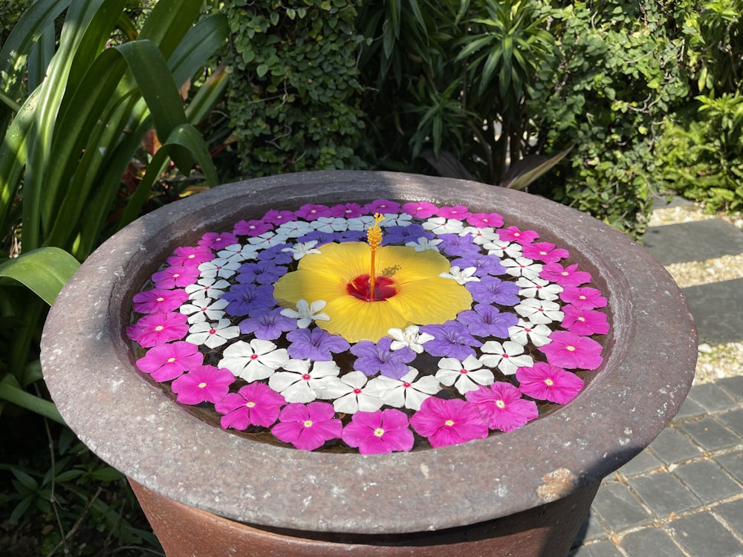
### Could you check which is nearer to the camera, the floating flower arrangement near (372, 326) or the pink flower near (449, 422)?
From the camera's viewpoint, the closer of the floating flower arrangement near (372, 326) and the pink flower near (449, 422) is the pink flower.

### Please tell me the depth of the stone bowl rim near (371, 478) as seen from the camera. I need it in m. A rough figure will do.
The camera sees the stone bowl rim near (371, 478) at a depth of 0.48 metres.

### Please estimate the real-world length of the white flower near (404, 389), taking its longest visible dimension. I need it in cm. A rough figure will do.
From one end to the other, the white flower near (404, 389) is roughly 5 centimetres.

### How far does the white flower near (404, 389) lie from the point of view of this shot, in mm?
In camera coordinates, the white flower near (404, 389) has a depth of 563 millimetres.

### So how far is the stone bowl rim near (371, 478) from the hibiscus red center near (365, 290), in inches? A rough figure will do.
The stone bowl rim near (371, 478) and the hibiscus red center near (365, 290) sit about 8 inches from each other.

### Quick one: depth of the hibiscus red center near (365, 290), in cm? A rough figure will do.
The camera is separated from the hibiscus red center near (365, 290) by 67 centimetres.

